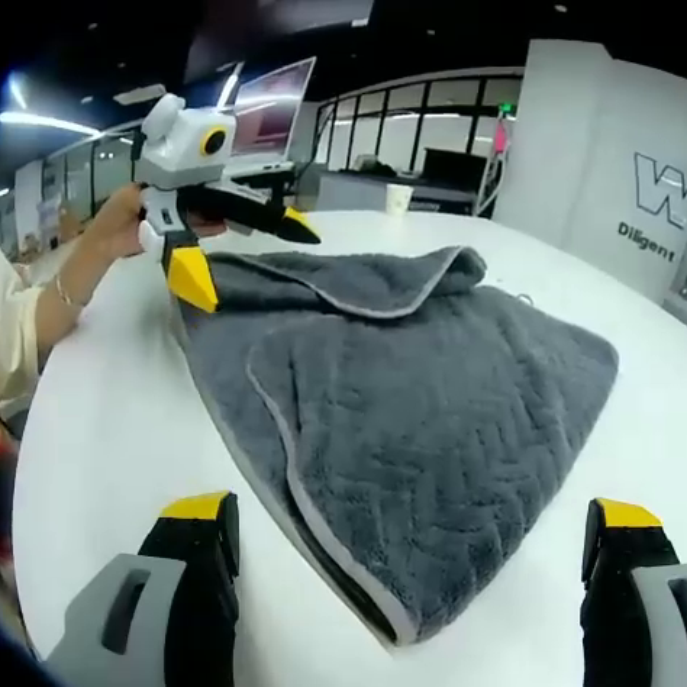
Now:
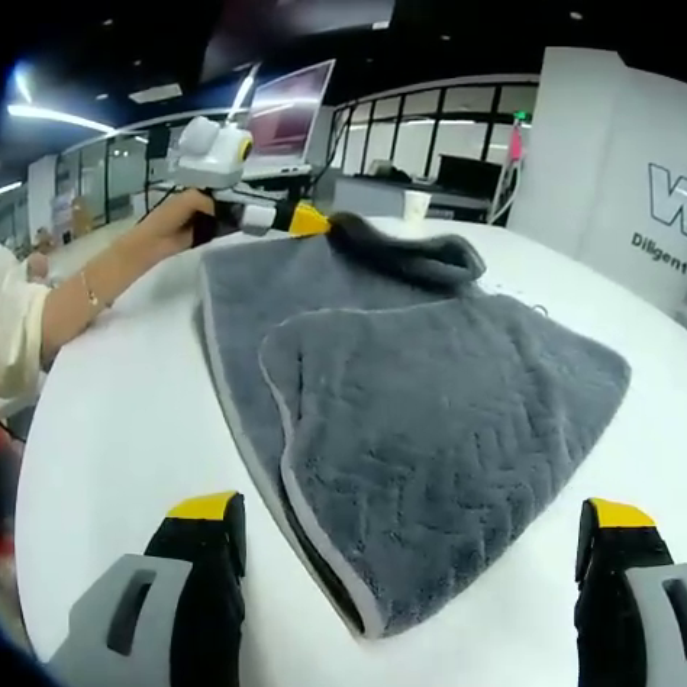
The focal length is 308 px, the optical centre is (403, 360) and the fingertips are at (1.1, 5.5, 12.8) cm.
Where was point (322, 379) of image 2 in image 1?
[318, 385]
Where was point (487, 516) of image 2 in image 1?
[500, 511]
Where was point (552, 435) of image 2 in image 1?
[552, 426]
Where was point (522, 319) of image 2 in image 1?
[509, 310]
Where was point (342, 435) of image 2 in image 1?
[344, 441]
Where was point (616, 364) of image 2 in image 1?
[604, 350]
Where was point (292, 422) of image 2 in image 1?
[291, 433]
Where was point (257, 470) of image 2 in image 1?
[257, 482]
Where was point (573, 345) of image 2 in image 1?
[560, 333]
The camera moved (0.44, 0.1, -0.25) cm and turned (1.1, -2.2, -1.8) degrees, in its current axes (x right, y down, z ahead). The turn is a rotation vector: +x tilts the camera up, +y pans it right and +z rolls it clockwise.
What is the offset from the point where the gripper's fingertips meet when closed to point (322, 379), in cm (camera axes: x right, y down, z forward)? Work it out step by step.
Match in image 1: (318, 385)
Lens distortion: small
Corrected for the turn = (318, 385) rotated by (-1.1, 2.2, 1.8) degrees = (330, 388)
Shift in y = 388 - 379 = 9 px, too small to triangulate
Depth by eye: about 19.5 cm
Right of the camera = (x - centre x) * depth / focal length = (322 - 403) * 19.5 / 308 = -5.1 cm
Down from the camera = (y - centre y) * depth / focal length = (379 - 360) * 19.5 / 308 = 1.2 cm
Offset = (right, down, depth) - fingertips = (-5.1, 1.2, 19.5) - (1.1, 5.5, 12.8) = (-6.2, -4.3, 6.7) cm
Between the fingers? no
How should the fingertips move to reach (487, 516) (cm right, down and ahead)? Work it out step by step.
Match in image 1: (500, 511)
Lens distortion: too large to triangulate
Depth by eye: about 13.5 cm
Right of the camera: about 4.2 cm
Down from the camera: about 7.8 cm
Offset = (right, down, depth) - fingertips = (4.2, 7.8, 13.5) - (1.1, 5.5, 12.8) = (3.1, 2.3, 0.7) cm
Between the fingers? no
